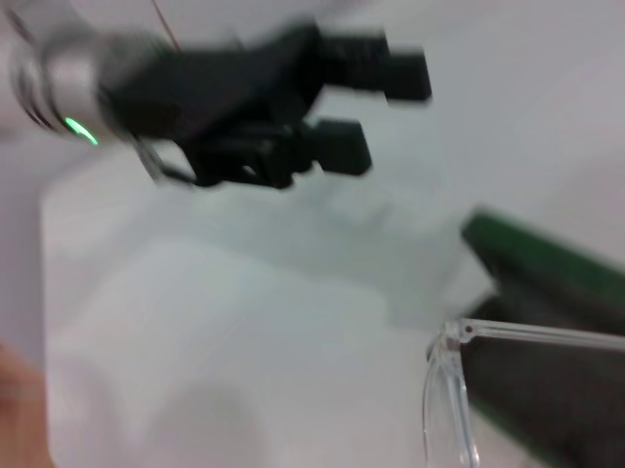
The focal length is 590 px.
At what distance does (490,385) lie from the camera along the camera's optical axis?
0.301 m

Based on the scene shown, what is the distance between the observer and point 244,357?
0.373 meters

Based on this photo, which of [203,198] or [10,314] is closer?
[203,198]

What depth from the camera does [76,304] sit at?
0.474m

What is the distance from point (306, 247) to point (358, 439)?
0.495 ft

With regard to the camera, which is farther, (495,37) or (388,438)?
(495,37)

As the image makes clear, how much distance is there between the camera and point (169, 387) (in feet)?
1.239

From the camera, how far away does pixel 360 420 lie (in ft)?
1.047

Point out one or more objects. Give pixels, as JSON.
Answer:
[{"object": "glasses", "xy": [509, 332]}, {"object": "case", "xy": [527, 253]}]

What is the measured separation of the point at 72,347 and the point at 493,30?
43.8 cm

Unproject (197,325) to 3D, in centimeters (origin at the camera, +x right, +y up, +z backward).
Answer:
(-8.3, -6.1, -40.6)

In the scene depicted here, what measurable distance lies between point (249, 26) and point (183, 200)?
0.264m

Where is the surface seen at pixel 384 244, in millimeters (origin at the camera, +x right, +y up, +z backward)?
(44, -6, -399)

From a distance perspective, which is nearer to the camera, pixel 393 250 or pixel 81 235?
pixel 393 250

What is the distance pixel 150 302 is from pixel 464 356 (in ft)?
0.774

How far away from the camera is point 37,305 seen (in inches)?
30.13

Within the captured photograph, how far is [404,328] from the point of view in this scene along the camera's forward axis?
34.9 cm

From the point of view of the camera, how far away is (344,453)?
1.015ft
